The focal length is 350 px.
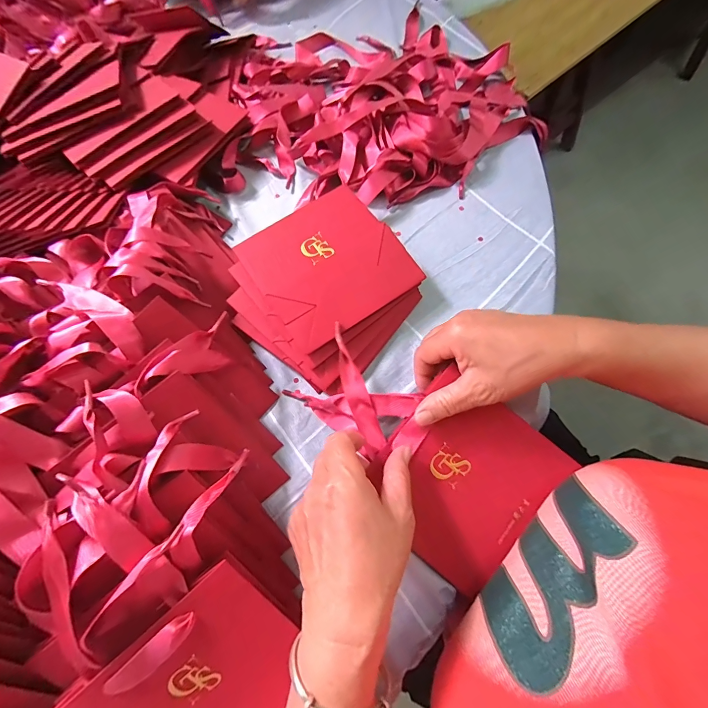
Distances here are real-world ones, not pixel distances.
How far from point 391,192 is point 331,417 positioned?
0.265 metres

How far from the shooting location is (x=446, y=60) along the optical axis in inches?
19.34

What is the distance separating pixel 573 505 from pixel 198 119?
0.537 meters

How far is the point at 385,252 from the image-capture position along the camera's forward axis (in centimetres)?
33.7

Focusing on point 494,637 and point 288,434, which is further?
point 288,434

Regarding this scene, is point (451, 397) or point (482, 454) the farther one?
point (482, 454)

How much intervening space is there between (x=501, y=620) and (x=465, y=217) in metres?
0.371

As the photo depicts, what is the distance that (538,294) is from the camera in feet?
1.168

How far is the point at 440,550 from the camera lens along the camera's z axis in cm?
27.8

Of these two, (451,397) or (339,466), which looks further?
(451,397)

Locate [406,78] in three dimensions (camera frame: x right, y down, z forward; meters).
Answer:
(0.069, -0.361, 0.454)

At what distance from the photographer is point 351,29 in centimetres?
55.0

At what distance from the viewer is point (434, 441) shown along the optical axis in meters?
0.286

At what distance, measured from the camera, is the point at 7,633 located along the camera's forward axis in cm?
22.8

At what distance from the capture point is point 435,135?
1.346ft

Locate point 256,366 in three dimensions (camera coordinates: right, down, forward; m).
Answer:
(-0.097, 0.012, 0.343)

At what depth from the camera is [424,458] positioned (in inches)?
11.25

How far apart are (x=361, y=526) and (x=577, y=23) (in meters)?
1.605

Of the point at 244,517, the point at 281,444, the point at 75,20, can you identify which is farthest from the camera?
the point at 75,20

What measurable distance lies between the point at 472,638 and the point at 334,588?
0.110 m

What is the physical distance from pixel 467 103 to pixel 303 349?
392 mm

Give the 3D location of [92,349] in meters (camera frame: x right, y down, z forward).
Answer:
(-0.200, -0.004, 0.267)

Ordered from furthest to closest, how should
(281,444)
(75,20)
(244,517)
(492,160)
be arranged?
(75,20) → (492,160) → (281,444) → (244,517)
